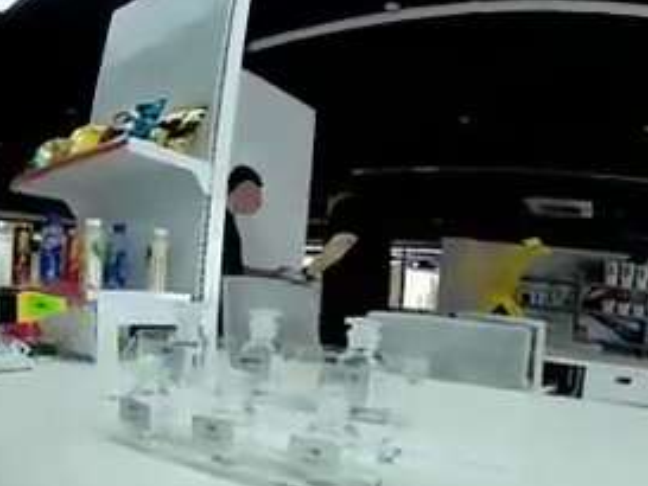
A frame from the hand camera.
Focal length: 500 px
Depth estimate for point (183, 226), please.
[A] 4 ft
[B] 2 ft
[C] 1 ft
A
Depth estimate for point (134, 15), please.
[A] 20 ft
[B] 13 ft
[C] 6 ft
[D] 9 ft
C
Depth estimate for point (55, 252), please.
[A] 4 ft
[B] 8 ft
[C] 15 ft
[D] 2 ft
A
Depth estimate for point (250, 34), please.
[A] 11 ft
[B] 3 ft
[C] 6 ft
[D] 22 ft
A
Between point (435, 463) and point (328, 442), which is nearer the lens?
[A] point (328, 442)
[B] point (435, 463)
A
